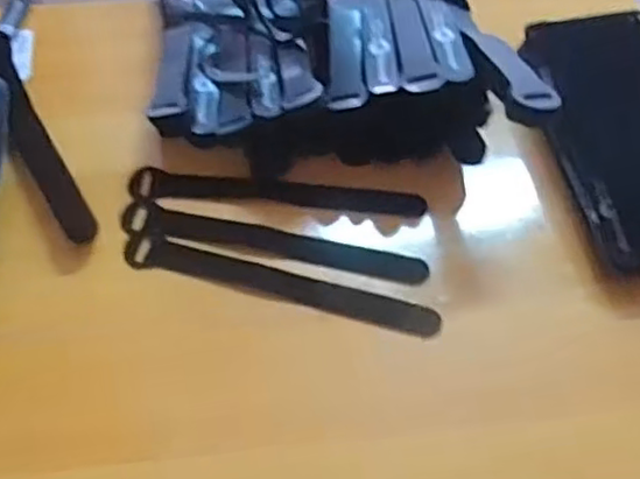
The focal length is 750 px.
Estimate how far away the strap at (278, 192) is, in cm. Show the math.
Opposite edges: (128, 181), (426, 203)
Real span: about 20.9 cm
Span in the image = sqrt((426 - 128)^2 + (203 - 181)^2) = 299 px
Depth = focal length * real span / span in the image = 750 * 20.9 / 299 = 52.4 cm
